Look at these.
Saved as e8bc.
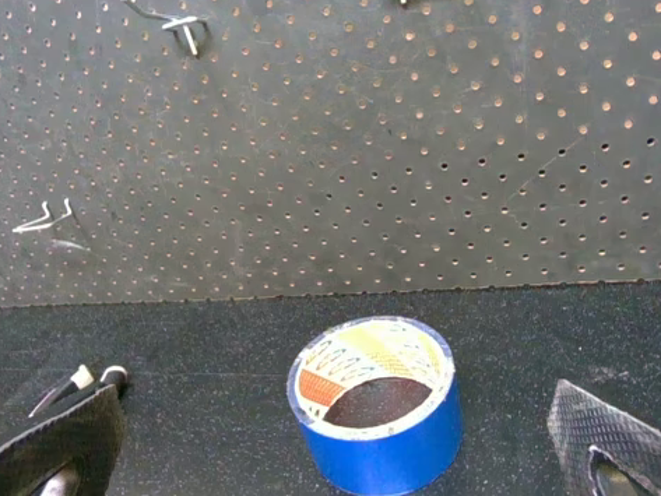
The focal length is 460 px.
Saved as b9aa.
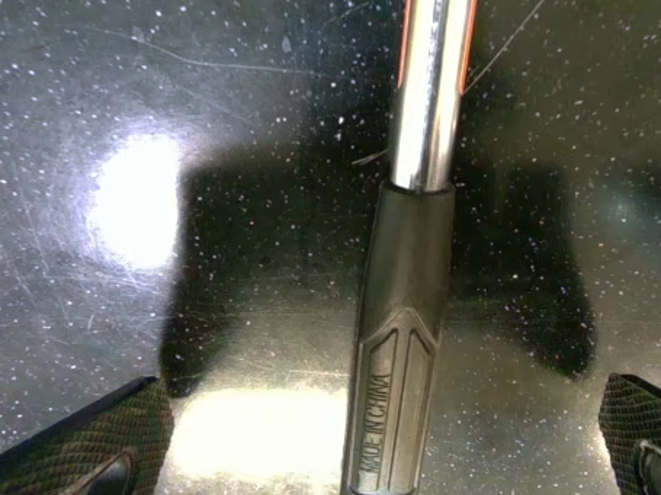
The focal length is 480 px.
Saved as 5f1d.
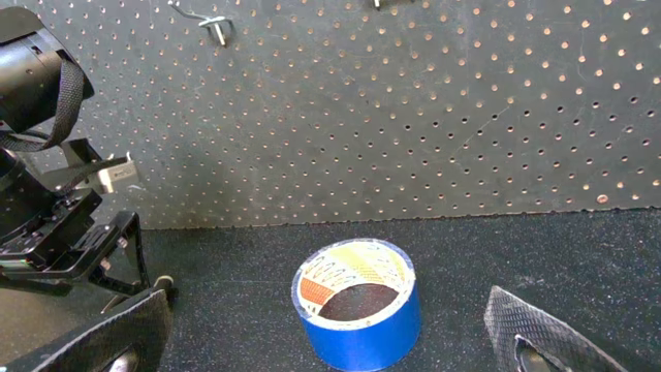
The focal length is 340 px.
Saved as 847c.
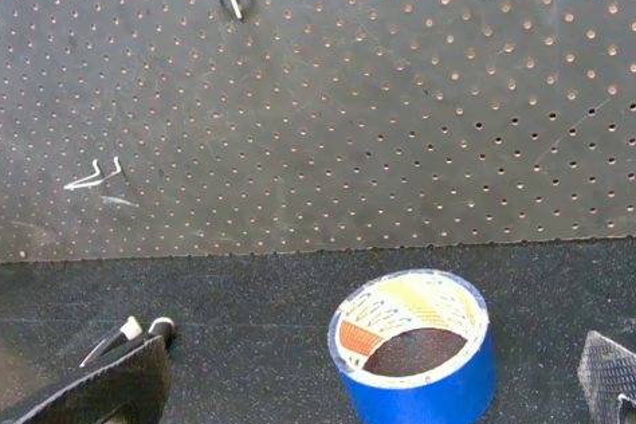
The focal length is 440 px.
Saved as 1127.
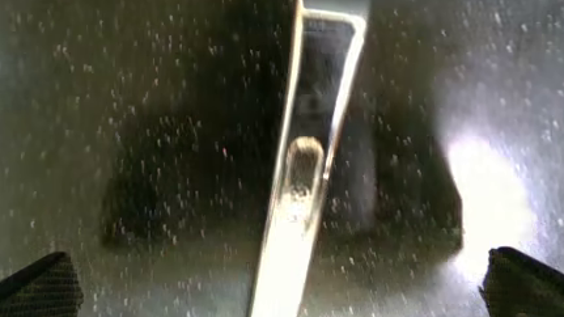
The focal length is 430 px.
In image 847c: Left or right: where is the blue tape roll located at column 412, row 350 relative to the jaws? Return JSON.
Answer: {"estimate": "right"}
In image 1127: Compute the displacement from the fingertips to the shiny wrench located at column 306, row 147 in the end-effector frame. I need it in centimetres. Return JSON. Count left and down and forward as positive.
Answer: {"left_cm": -0.7, "down_cm": -2.7, "forward_cm": 1.4}
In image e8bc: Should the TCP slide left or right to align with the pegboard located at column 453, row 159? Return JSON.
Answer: {"estimate": "right"}
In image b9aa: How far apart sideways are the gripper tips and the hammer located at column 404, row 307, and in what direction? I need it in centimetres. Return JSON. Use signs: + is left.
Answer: {"left_cm": -0.3}
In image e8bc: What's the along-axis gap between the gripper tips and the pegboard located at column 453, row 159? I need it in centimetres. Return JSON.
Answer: {"estimate_cm": 24.4}
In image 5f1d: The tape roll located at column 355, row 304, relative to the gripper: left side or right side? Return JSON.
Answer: {"estimate": "right"}
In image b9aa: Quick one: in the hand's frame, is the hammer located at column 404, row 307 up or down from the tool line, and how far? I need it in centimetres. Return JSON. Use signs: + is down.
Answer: {"down_cm": -2.3}
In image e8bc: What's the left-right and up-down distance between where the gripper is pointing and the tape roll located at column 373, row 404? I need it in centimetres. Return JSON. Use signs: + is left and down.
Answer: {"left_cm": -2.0, "down_cm": 15.0}
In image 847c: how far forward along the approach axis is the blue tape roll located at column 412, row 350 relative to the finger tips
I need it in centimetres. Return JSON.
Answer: {"estimate_cm": 13.9}
